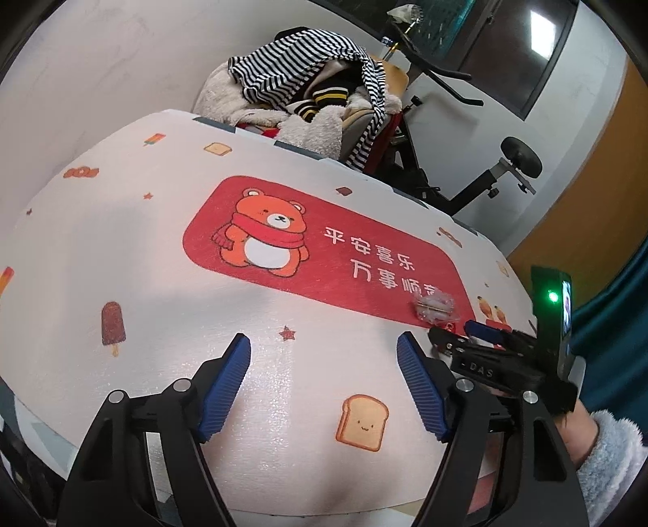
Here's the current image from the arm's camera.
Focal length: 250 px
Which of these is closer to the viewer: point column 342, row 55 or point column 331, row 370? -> Point column 331, row 370.
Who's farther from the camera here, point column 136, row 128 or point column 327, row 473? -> Point column 136, row 128.
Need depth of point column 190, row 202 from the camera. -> 243 mm.
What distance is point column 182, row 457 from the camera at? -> 42 mm.
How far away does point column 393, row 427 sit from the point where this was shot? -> 165 mm.
